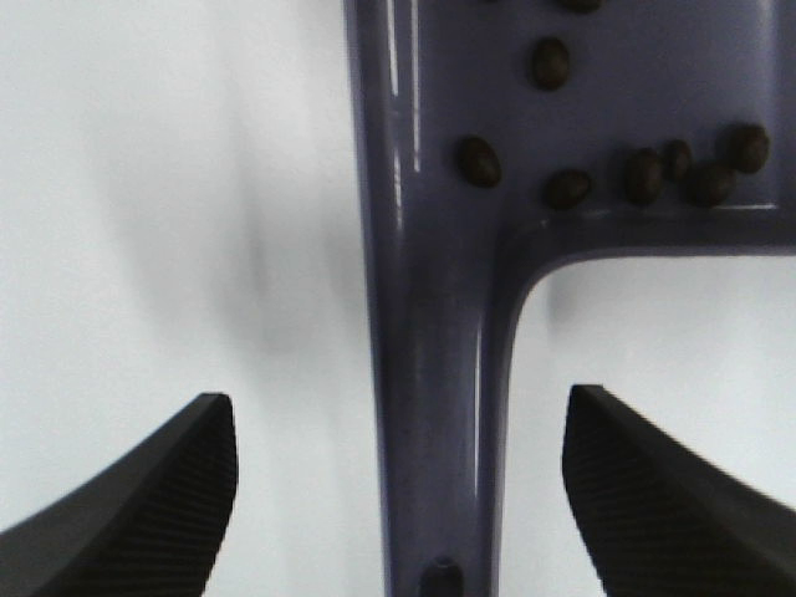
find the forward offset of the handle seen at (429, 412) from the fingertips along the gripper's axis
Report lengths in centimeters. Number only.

2.6

